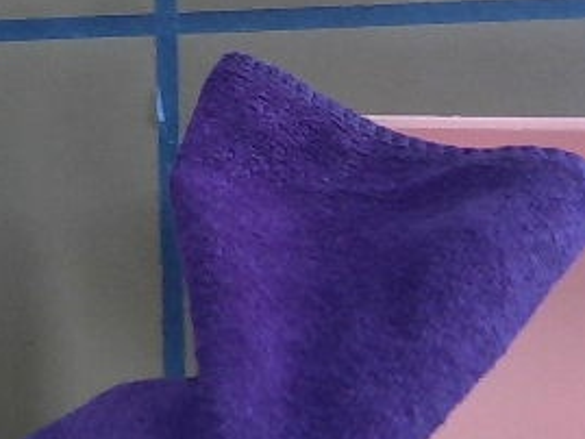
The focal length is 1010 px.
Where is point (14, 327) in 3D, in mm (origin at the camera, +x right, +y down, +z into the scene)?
(-121, 48, 435)

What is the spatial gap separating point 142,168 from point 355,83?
102 mm

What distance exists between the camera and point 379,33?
0.457 m

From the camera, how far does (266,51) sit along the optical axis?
45.1 cm

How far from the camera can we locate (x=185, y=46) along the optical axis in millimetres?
446

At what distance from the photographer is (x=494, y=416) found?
45.4 cm

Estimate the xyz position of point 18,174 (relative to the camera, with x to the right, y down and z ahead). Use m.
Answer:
(-0.121, -0.019, 0.436)

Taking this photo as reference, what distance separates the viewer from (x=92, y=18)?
0.441 metres

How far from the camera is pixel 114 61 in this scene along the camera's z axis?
17.40 inches

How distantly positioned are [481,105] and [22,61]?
0.206 m

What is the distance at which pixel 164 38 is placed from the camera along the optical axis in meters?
0.445

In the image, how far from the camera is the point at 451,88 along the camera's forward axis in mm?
461

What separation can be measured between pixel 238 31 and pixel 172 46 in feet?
0.099

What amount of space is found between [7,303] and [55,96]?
0.308ft

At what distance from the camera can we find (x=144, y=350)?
442 millimetres

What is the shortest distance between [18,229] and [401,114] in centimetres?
17.7

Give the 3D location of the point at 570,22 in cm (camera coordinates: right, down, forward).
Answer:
(12.3, -8.9, 46.8)
